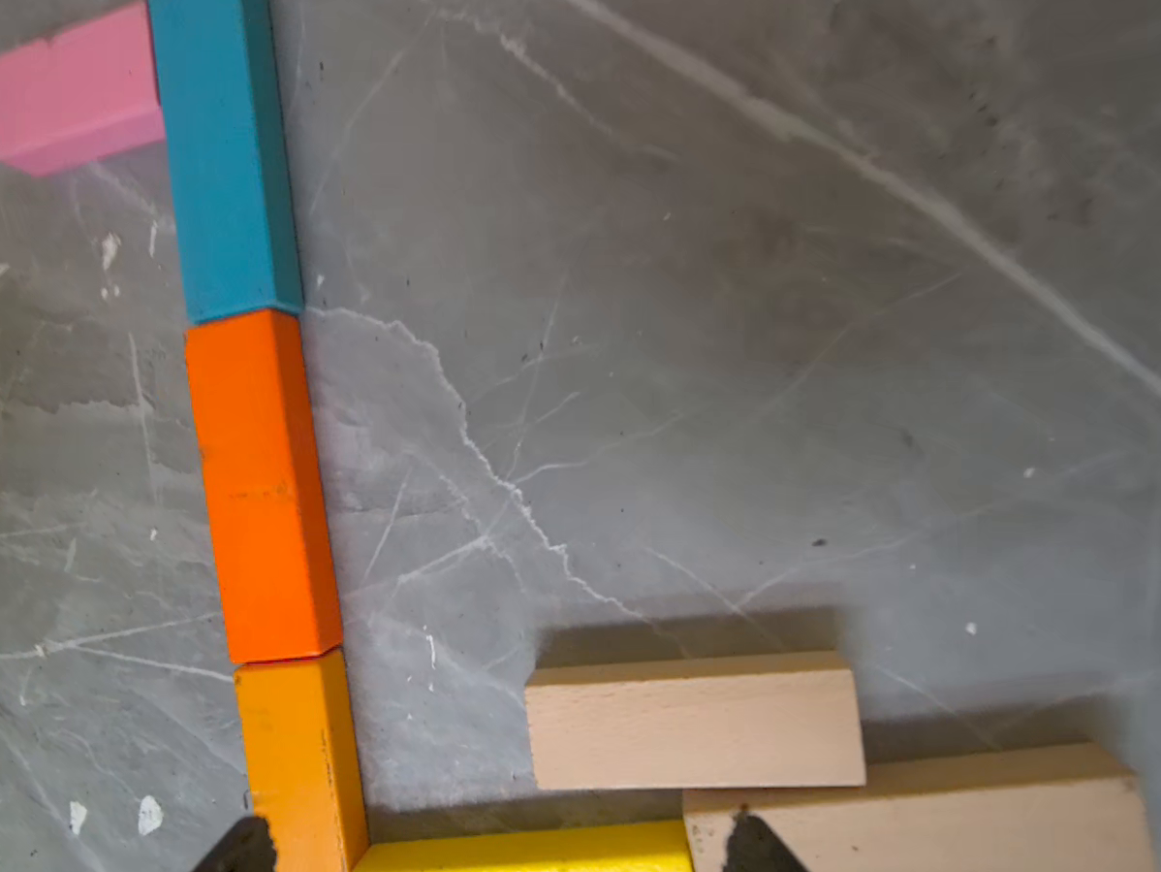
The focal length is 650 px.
1. Does a 3.2 in opening suffice to grasp the orange block near (x=248, y=382) across its width? Format: JSON
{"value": true}
2. Report the point-to-point distance between the blue block near (x=209, y=10) and the orange block near (x=248, y=382). [inches] A rough figure will do. Format: JSON
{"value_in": 4}
3. For this image, determine the depth of the blue block near (x=209, y=10). [inches] A rough figure will do. Format: JSON
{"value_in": 7}
